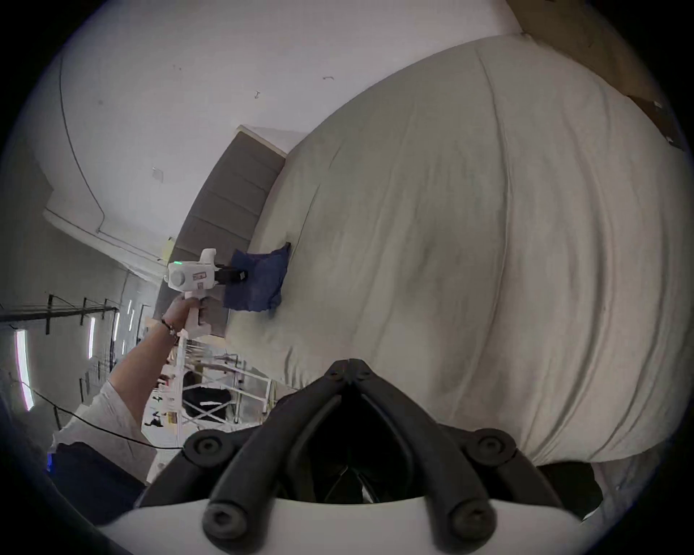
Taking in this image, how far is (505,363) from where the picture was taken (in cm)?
15.8

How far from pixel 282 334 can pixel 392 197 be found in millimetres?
383

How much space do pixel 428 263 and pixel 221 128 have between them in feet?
4.863

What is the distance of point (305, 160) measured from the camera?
793 mm

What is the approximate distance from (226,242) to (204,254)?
42.8 cm

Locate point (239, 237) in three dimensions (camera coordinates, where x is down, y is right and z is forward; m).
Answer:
(-0.198, -0.535, 0.920)

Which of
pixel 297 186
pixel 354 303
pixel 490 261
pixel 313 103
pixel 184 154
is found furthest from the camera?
pixel 184 154

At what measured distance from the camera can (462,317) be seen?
20.9 centimetres

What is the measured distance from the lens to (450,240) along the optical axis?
0.249 meters

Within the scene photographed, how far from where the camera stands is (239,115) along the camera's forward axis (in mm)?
853

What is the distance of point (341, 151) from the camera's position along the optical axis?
0.571 meters

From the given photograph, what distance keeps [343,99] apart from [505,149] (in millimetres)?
925

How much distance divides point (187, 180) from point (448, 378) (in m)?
2.280

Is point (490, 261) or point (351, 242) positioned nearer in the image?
point (490, 261)

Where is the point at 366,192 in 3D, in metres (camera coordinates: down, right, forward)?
(-0.180, 0.041, 0.409)

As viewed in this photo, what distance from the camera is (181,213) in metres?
2.024

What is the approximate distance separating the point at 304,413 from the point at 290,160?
47.92 inches

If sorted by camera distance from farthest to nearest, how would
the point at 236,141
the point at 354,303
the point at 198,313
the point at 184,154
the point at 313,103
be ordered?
1. the point at 184,154
2. the point at 236,141
3. the point at 313,103
4. the point at 198,313
5. the point at 354,303

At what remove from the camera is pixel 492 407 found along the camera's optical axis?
14.9cm

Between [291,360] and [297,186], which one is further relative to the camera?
[297,186]

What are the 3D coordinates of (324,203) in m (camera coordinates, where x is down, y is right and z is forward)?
(-0.197, -0.060, 0.520)

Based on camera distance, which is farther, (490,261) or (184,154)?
(184,154)

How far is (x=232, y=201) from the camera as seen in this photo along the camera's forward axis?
89.8 centimetres
